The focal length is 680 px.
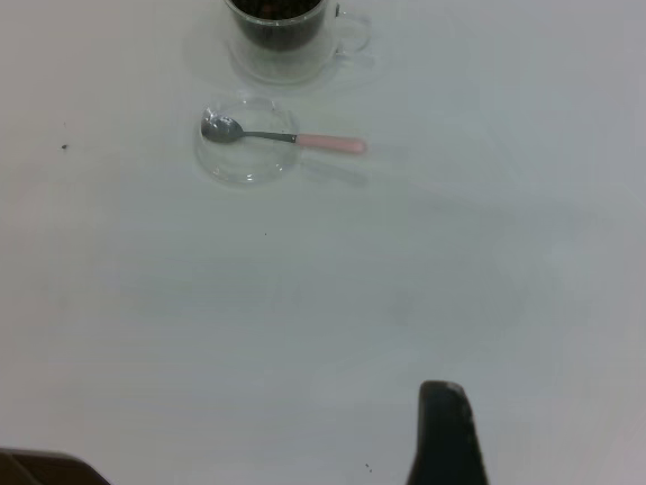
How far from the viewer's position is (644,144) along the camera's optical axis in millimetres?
560

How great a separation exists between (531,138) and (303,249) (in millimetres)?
213

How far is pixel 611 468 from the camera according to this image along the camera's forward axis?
1.442 ft

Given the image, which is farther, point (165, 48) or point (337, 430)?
point (165, 48)

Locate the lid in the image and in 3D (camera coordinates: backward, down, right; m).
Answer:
[249,152], at (-0.558, -0.073, -0.060)

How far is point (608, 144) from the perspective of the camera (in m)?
0.560

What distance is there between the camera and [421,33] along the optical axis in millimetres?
619

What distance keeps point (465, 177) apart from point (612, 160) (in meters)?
0.121

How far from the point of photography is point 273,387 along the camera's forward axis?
46.5cm

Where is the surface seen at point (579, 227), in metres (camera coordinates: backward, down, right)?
(-0.524, -0.011, 0.196)

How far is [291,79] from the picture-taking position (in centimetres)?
59.5

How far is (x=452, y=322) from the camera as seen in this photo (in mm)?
487

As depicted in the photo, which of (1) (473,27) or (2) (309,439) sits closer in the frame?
(2) (309,439)

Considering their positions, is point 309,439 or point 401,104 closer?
point 309,439

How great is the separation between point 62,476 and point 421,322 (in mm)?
258

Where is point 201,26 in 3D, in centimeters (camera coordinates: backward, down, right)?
(-62.4, -19.6, -11.0)

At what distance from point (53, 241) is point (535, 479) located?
37.9cm

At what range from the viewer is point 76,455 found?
0.445 meters
